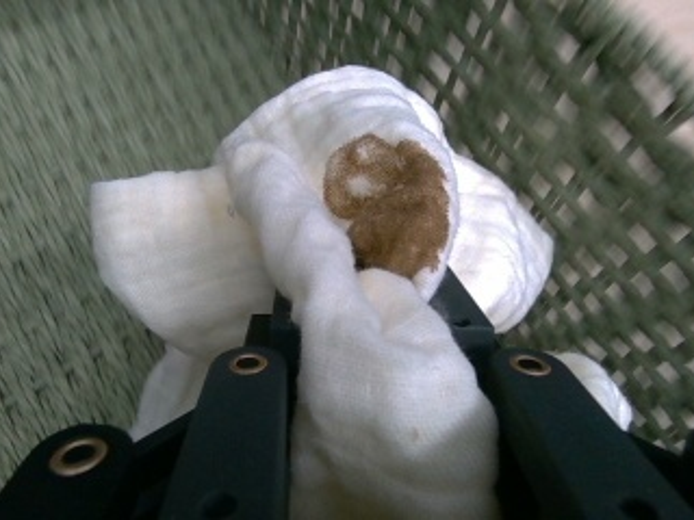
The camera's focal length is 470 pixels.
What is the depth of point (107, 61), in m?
0.216
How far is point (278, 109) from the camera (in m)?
0.105
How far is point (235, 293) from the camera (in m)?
0.119
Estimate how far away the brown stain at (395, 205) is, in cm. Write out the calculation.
Real span ≈ 2.3 cm
Opposite edges: (328, 205), (447, 205)
Apparent span = 447 − 328 = 119 px
Depth = focal length × real span ÷ apparent span = 470 × 2.3 ÷ 119 = 9.1 cm
